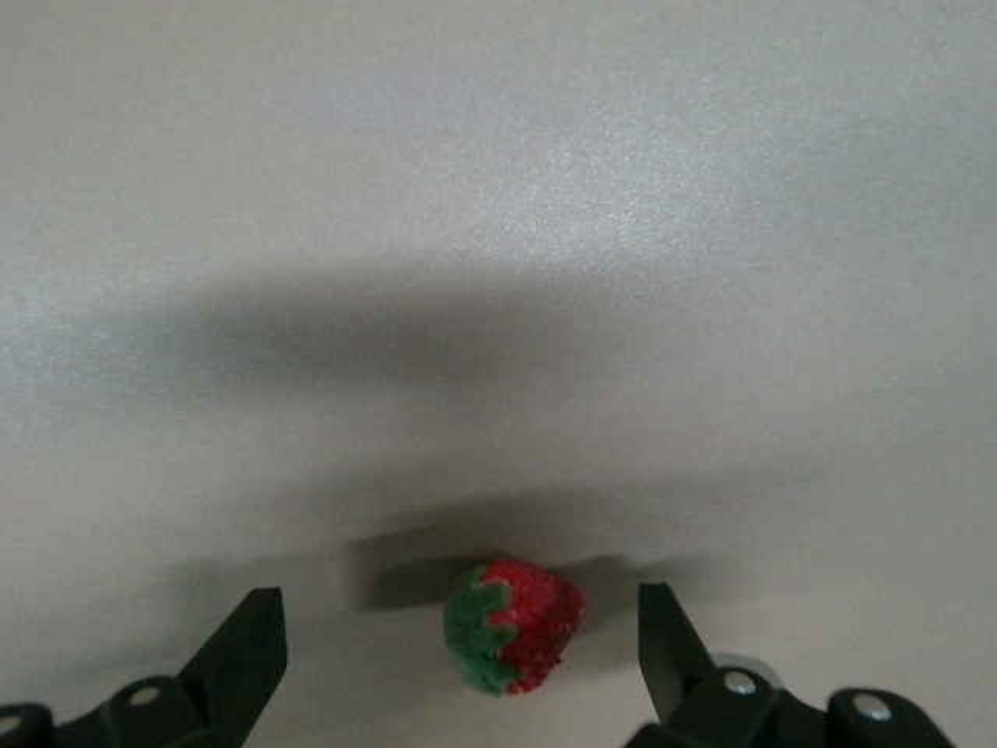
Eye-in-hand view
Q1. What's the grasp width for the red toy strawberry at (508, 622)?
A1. 0.030 meters

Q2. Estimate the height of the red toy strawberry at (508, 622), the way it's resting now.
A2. 0.024 meters

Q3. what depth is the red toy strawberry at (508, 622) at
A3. 0.142 meters

